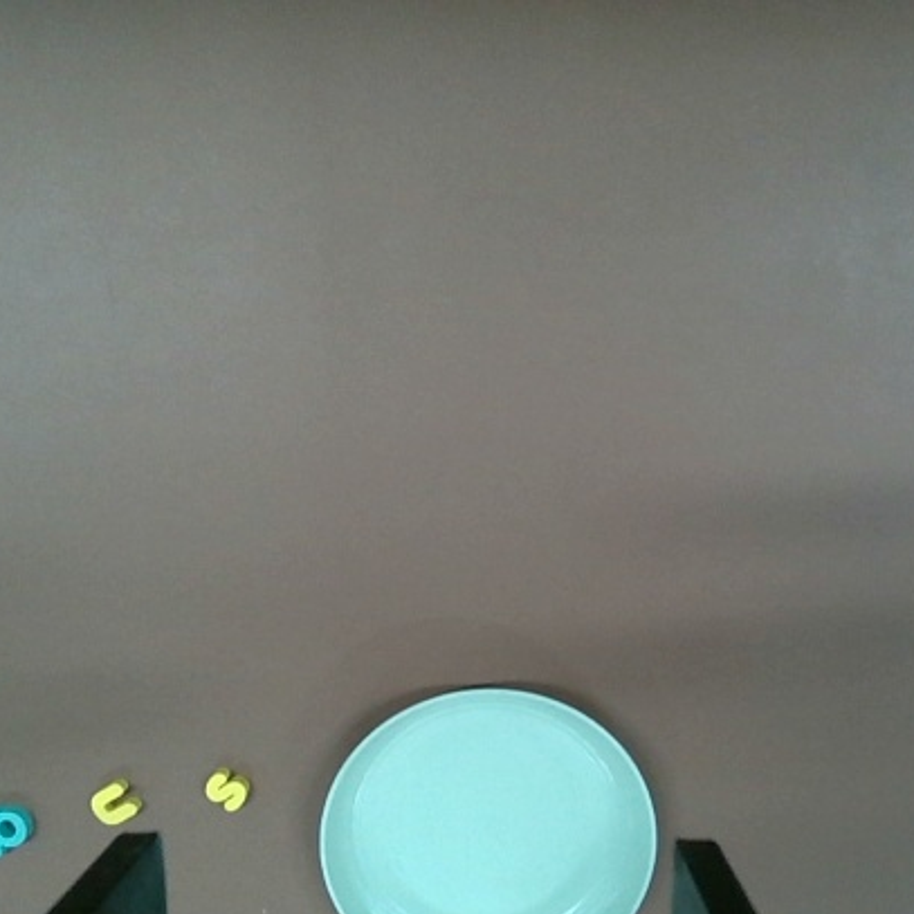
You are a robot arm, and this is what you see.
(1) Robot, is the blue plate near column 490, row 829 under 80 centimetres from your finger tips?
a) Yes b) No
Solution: a)
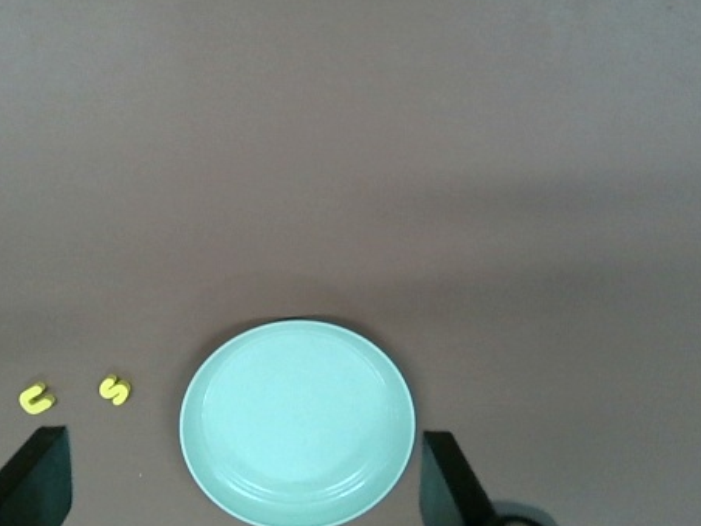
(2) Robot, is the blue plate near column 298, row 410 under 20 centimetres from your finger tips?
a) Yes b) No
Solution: b)
